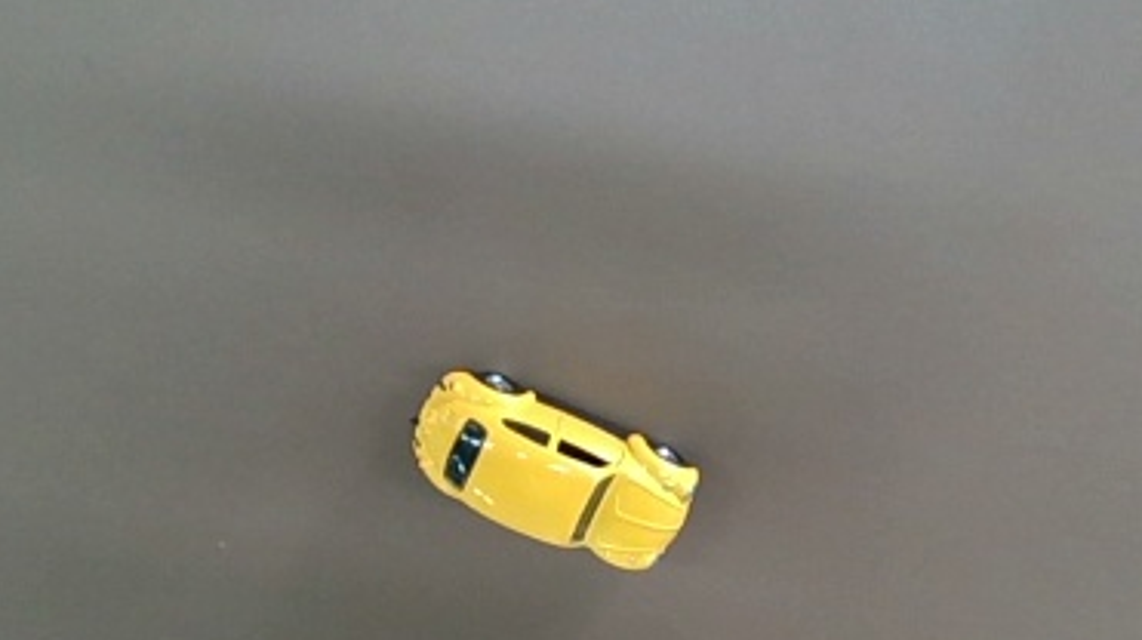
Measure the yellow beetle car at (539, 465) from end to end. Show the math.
True size ≈ 10.3 cm
Edge pixels: (421, 415), (678, 525)
Size in the image = √((678 - 421)² + (525 - 415)²) = 280 px
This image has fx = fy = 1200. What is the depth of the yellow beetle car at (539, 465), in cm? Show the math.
Depth = focal length · true size / size in the image = 1200 · 10.3 / 280 = 44.1 cm
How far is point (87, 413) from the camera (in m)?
0.453
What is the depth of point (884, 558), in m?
0.472
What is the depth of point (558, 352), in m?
0.448
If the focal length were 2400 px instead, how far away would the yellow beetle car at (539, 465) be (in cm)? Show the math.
Depth = focal length · true size / size in the image = 2400 · 10.3 / 280 = 88.3 cm
